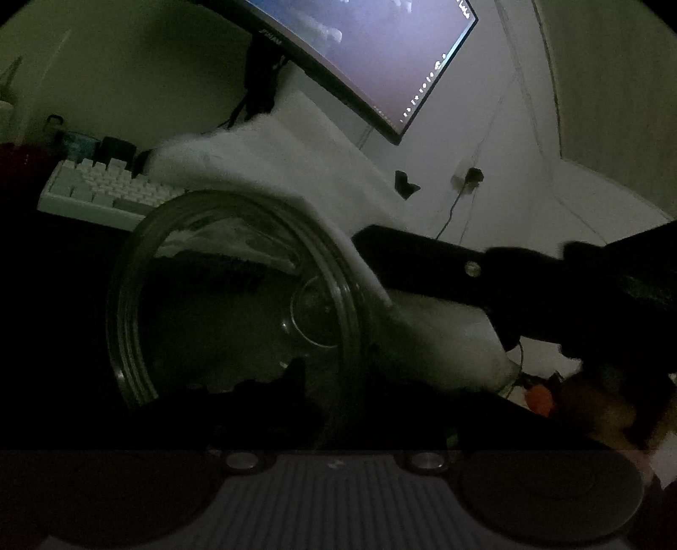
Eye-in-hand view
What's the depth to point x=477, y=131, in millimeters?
940mm, roughly.
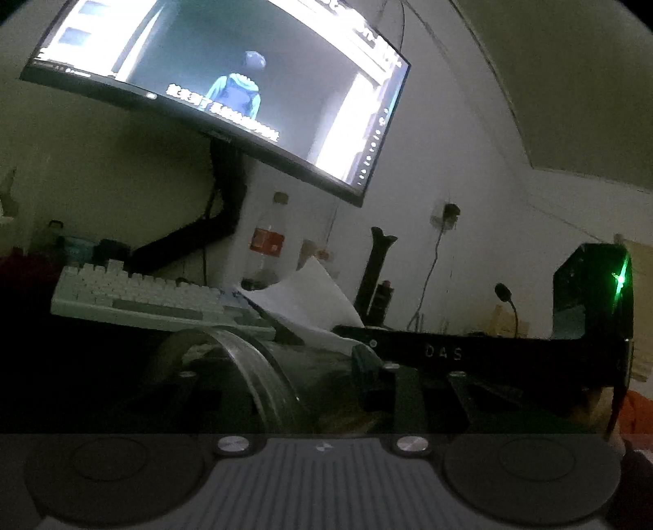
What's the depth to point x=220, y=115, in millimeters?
340mm, roughly.
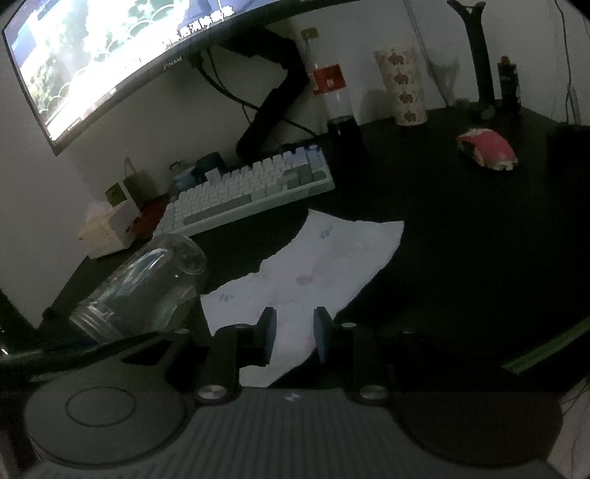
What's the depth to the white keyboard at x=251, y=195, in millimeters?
389mm, roughly.
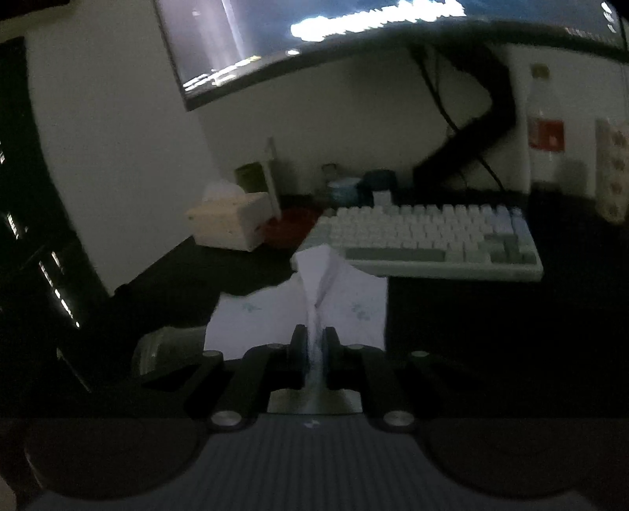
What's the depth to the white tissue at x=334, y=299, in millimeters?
152mm, roughly.
